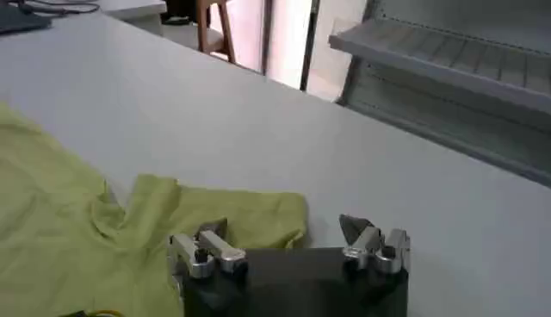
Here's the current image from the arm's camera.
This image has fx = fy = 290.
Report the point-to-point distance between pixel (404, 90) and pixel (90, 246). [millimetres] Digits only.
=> 1243
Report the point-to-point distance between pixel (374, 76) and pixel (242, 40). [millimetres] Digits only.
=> 1075
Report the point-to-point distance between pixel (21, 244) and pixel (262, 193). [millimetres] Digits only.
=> 180
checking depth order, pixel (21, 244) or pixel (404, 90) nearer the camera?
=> pixel (21, 244)
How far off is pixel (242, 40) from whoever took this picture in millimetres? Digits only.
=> 1946
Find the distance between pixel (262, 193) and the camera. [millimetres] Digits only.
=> 258
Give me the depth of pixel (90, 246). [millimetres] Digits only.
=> 204
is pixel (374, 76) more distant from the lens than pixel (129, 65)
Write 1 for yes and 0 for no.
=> 1
